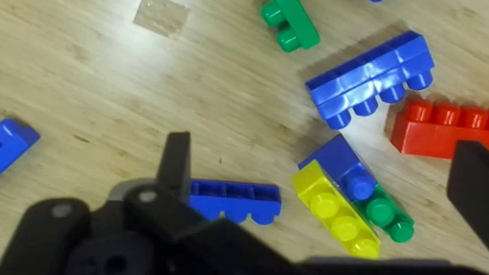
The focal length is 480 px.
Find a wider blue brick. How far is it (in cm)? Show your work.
Location: (370, 78)
Opposite edges: (317, 109), (429, 52)
Apparent size = √((429 − 317)² + (109 − 52)²) = 126 px
Physical size ≈ 12.8 cm
Depth = focal length × physical size / apparent size = 480 × 12.8 / 126 = 48.8 cm
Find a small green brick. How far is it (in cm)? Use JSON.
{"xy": [285, 16], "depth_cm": 47.4}
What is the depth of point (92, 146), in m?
0.54
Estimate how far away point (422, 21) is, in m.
0.52
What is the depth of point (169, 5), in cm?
49.6
